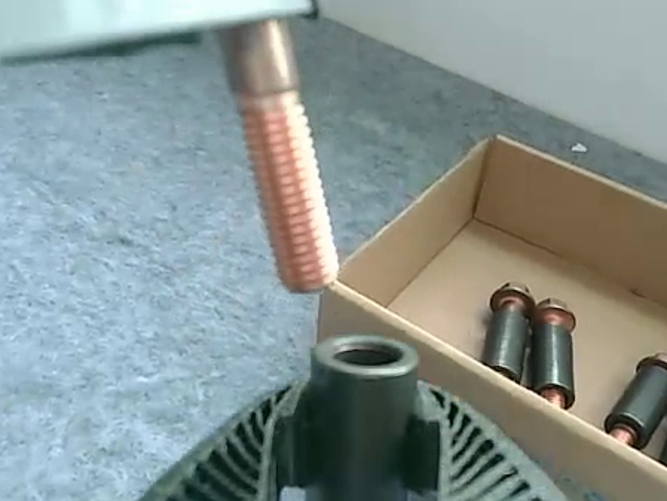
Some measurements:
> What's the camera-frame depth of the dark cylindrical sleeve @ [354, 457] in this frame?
10.9 cm.
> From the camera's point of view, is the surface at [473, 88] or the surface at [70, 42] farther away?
The surface at [473, 88].
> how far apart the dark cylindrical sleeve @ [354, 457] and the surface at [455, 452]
1.8 cm.
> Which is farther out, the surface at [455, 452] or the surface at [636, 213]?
The surface at [636, 213].
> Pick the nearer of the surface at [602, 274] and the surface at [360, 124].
The surface at [602, 274].
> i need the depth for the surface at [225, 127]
42.0 cm.
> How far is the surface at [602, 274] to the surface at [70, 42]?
31.5 cm.
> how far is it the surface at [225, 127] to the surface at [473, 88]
19.0 cm.
